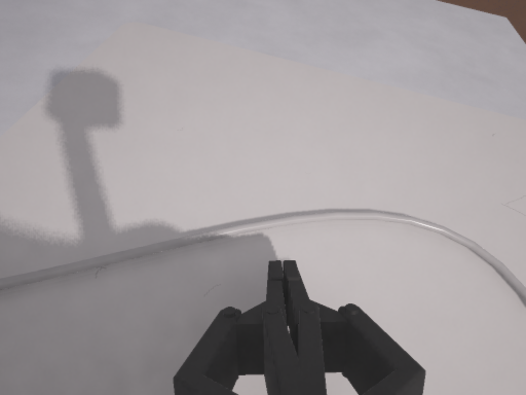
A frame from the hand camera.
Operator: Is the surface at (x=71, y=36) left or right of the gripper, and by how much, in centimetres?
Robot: Probably 17.6 centimetres to the left.
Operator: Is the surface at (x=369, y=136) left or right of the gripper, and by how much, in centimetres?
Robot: Probably 7.9 centimetres to the right.
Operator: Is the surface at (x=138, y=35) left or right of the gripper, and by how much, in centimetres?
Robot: Probably 12.2 centimetres to the left.
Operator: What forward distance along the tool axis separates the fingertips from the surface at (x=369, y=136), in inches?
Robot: I'd say 5.0 inches.
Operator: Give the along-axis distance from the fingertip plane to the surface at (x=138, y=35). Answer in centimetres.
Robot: Close to 19.5 centimetres.
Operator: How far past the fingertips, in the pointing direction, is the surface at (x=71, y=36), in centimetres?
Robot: 18.1 centimetres ahead.
